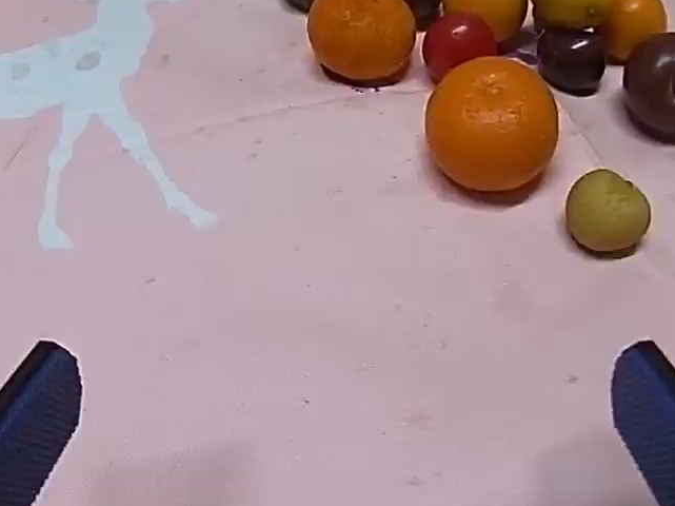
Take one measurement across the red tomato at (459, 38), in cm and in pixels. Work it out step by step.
Actual span ~ 2.9 cm
Edge pixels: (422, 56), (488, 25)
Apparent span = sqrt((488 - 422)**2 + (56 - 25)**2) = 73 px
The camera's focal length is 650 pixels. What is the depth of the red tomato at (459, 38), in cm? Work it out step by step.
Distance from the camera = focal length * actual span / apparent span = 650 * 2.9 / 73 = 25.8 cm
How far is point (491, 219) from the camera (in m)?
0.208
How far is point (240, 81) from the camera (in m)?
0.263
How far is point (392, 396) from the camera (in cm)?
16.5
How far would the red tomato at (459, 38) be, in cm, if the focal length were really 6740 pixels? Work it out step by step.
Distance from the camera = focal length * actual span / apparent span = 6740 * 2.9 / 73 = 267.8 cm
